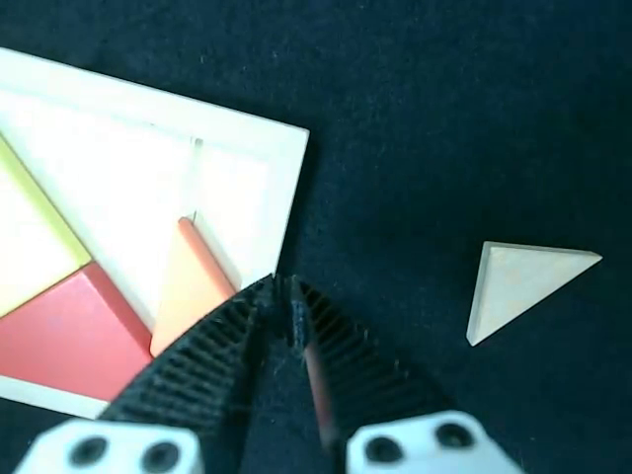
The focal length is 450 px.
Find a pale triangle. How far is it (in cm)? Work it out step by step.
Location: (523, 280)
Opposite edges: (496, 242), (537, 303)
Size in pixels = sqrt((537 - 496)^2 + (303 - 242)^2) = 73 px
Real size ≈ 2.4 cm
Distance from the camera = focal length * real size / size in pixels = 450 * 2.4 / 73 = 14.8 cm
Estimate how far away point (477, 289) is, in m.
0.152
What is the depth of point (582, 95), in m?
0.137
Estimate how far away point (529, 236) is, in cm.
14.9
